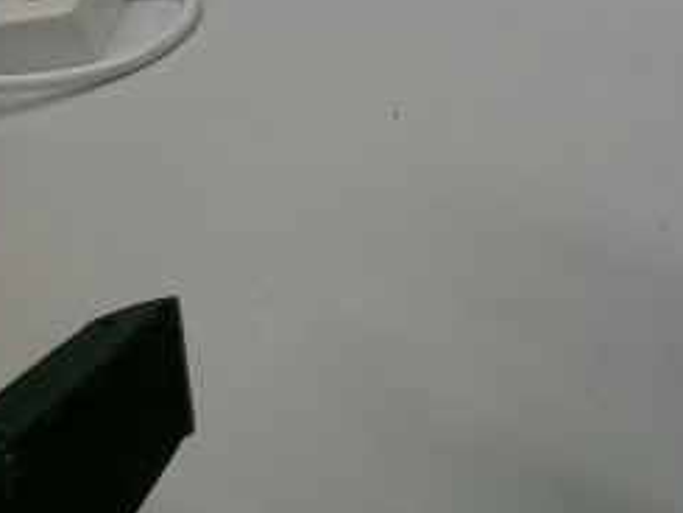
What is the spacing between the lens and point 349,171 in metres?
0.21

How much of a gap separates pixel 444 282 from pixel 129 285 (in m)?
0.10

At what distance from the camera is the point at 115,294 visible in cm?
19.4

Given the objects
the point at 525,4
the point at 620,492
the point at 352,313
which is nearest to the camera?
the point at 620,492

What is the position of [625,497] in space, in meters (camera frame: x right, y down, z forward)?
(0.061, 0.052, 0.121)

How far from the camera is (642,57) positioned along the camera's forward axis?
0.733 ft

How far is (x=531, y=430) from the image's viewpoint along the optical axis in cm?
13.6

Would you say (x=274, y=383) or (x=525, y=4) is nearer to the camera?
(x=274, y=383)

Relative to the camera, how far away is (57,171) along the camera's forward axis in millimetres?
243

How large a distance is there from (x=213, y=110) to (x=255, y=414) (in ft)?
0.46

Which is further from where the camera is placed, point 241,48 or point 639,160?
point 241,48

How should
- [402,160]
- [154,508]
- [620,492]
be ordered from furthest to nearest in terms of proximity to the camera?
1. [402,160]
2. [154,508]
3. [620,492]

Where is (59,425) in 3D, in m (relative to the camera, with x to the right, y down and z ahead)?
(-0.029, 0.017, 0.066)

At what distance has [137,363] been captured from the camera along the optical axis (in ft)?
0.27

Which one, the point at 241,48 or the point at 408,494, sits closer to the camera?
the point at 408,494

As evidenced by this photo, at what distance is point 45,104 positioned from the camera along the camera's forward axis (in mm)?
279

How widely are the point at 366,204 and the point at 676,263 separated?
0.10 metres

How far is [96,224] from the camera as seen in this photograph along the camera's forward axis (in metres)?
0.22

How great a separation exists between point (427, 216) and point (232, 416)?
0.271 ft

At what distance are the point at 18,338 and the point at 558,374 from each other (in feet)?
0.51

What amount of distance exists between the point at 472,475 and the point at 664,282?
0.07 meters

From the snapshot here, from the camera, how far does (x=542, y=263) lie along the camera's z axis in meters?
0.17

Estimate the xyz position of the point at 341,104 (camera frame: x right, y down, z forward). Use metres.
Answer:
(0.001, -0.059, 0.238)
